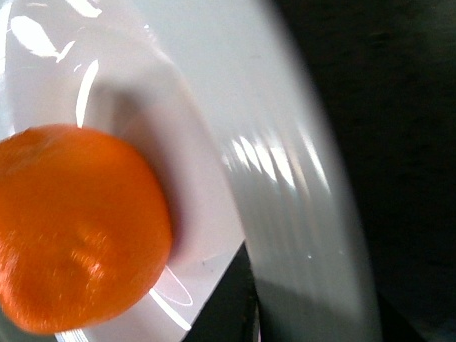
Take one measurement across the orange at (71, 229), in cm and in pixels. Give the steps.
Physical size ≈ 6.8 cm
Opposite edges: (29, 129), (109, 317)
Size in pixels = √((109 − 29)² + (317 − 129)²) = 204 px
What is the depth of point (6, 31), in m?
0.152
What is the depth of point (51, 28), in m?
0.140
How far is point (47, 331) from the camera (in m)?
0.116
